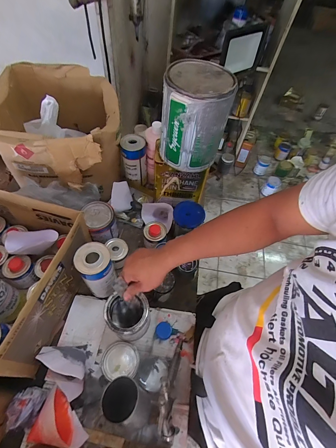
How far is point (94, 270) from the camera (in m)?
0.587
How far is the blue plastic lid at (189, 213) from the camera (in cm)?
75.5
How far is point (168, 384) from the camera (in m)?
0.533
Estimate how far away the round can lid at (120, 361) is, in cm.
61.4
